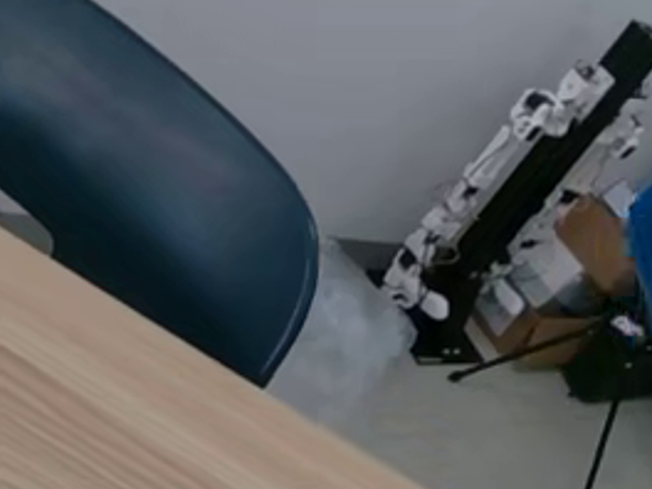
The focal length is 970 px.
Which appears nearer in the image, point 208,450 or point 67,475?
point 67,475

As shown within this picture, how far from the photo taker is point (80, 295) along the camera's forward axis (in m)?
0.536

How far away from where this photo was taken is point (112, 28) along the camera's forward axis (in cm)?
61.7

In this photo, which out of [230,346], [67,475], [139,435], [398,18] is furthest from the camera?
[398,18]

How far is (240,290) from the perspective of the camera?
0.580 metres

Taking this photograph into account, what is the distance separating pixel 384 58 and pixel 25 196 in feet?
3.475

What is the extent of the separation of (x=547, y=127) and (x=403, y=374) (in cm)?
58.5

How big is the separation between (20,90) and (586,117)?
1.306 metres

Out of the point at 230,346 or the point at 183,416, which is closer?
the point at 183,416

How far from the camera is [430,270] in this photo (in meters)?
1.951

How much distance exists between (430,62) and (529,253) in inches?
23.37

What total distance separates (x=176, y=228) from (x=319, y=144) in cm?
111.5

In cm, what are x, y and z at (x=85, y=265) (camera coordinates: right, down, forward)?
(-15.1, 1.2, 60.9)

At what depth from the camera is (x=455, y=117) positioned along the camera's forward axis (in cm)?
178.6

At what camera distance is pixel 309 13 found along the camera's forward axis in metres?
1.458

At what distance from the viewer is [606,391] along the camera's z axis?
2208 mm

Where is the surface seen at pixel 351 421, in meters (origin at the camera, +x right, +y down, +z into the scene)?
(0.047, 0.316, 1.777)

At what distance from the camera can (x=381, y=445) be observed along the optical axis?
1.773 m

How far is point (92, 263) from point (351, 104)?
108.9 cm

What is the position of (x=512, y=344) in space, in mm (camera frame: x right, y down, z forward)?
(398, 211, 2086)

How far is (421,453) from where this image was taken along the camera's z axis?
1813mm

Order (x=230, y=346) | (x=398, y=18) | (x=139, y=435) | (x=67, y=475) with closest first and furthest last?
(x=67, y=475) → (x=139, y=435) → (x=230, y=346) → (x=398, y=18)
